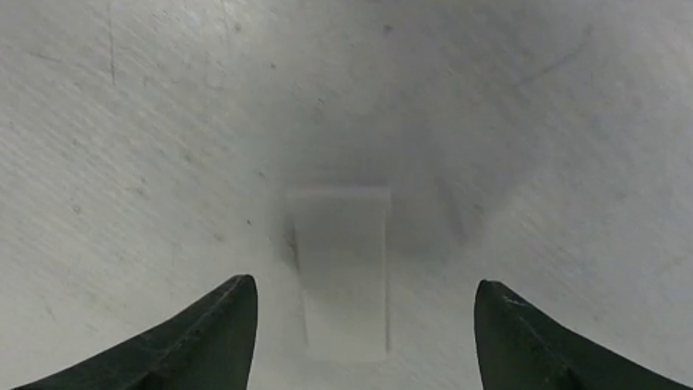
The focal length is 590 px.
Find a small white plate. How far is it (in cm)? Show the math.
Location: (344, 269)
Endpoints: (298, 274), (387, 274)
Size in pixels = 387 - 298 = 89 px
True size ≈ 2.6 cm
Distance from the camera = focal length · true size / size in pixels = 590 · 2.6 / 89 = 17.2 cm
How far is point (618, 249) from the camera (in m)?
0.157
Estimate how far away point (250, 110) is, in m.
0.141
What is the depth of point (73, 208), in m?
0.161
